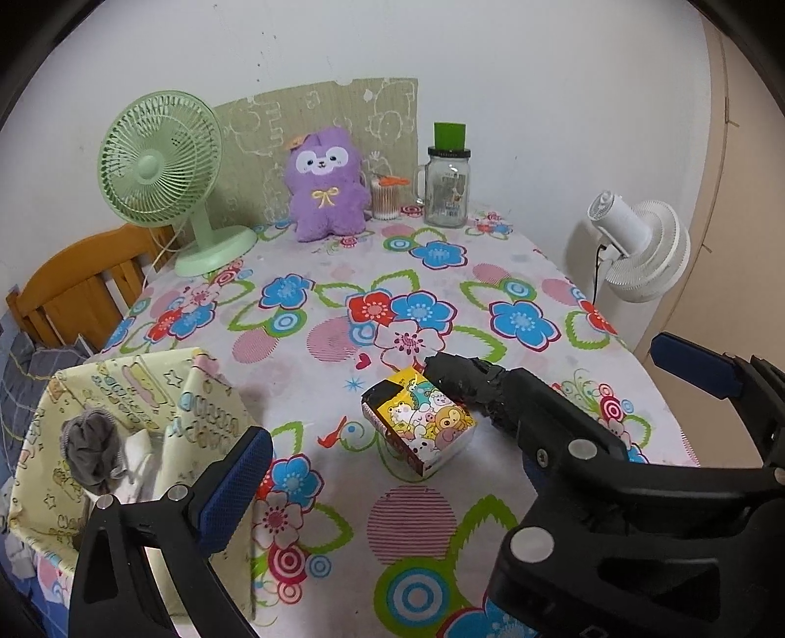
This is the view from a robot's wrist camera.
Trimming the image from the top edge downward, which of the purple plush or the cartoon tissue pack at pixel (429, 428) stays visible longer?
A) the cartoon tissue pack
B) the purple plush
A

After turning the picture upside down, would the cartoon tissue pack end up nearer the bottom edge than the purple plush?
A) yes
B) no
B

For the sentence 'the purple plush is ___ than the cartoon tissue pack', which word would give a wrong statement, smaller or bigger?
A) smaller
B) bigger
A

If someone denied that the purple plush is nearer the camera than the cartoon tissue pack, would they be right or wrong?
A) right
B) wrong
A

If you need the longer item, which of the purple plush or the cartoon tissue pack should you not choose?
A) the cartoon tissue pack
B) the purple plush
A

